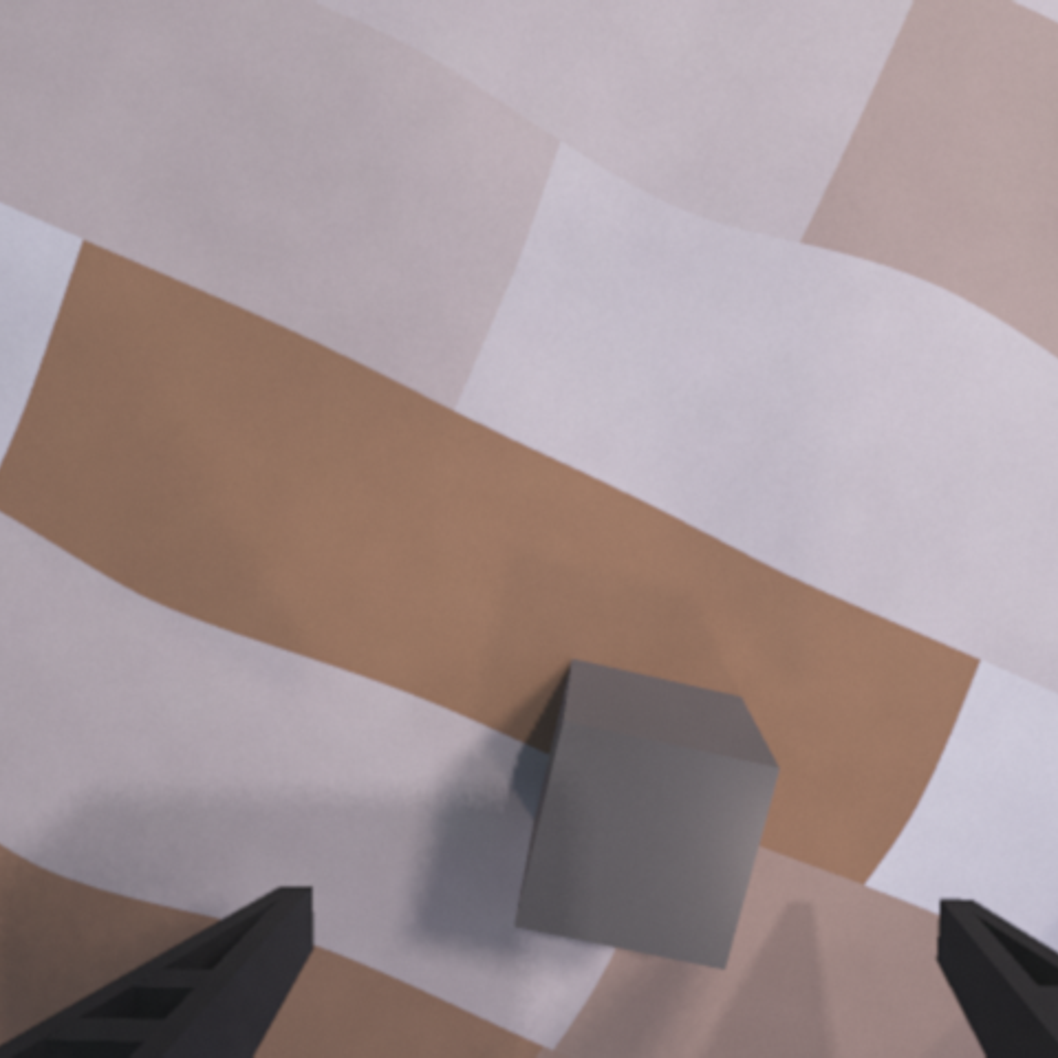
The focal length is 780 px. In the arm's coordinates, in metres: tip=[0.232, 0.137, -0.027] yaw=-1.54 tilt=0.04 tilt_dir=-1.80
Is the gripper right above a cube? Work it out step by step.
Cube: pixel (646, 816)
Going straight down, the gripper lands at: (623, 887)
Offset right in the image: about 0.003 m
Offset up in the image: about 0.010 m
Image right, in the arm's axes = (cos(yaw), sin(yaw)) = (cos(-1.54), sin(-1.54)) = (0.031, -1.000)
Image up, in the arm's axes = (-sin(yaw), cos(yaw)) = (1.000, 0.031)
Move = offset right * image right + offset up * image up = 0.003 * (0.031, -1.000) + 0.010 * (1.000, 0.031) = (0.010, -0.003) m
Goal = tip + move = (0.232, 0.137) + (0.010, -0.003) = (0.242, 0.134) m
Distance to move = sqrt(0.010^2 + (-0.003)^2) = 0.010 m
Lined up (within 0.02 m)? 0.010 < 0.02, so yes
